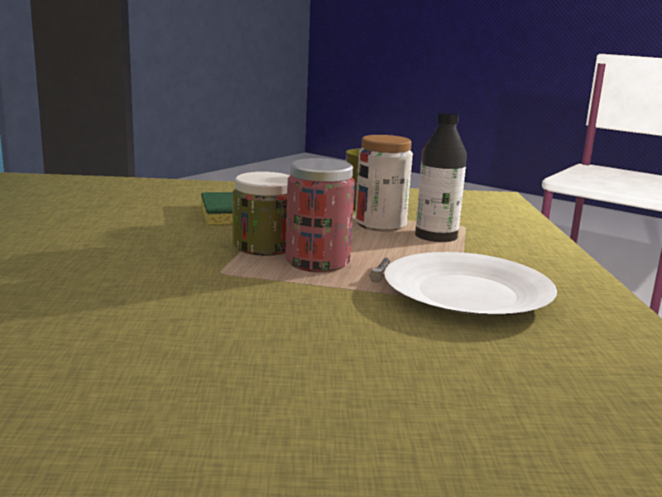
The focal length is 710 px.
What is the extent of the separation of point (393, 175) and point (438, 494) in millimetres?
625

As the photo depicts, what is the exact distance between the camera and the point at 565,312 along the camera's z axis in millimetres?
816

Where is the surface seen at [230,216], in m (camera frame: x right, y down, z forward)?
(-0.152, -0.048, 1.076)

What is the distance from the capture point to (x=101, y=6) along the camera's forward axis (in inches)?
92.98

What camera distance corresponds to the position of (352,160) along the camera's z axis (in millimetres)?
1163

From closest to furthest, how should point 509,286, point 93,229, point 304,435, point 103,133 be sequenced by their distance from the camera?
point 304,435, point 509,286, point 93,229, point 103,133

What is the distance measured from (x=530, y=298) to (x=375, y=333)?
206 millimetres

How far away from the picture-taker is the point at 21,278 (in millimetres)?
837

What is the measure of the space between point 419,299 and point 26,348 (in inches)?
15.92

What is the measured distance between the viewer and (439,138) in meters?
1.014

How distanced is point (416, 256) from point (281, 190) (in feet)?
0.642

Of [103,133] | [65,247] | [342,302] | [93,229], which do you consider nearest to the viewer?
[342,302]

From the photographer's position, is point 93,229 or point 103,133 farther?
point 103,133

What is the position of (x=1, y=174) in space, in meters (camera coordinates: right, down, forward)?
(-0.614, -0.138, 1.321)

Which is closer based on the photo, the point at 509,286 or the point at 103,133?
the point at 509,286

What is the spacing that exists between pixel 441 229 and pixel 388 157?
0.130m

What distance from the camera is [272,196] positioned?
0.928 metres

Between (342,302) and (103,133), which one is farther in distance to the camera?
(103,133)

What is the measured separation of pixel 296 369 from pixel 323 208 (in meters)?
0.268

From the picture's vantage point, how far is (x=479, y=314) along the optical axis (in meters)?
0.789

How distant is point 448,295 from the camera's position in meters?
0.838

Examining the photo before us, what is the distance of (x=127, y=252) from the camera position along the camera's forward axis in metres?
0.943

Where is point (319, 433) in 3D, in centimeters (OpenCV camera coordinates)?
(-0.9, 14.6, 55.9)
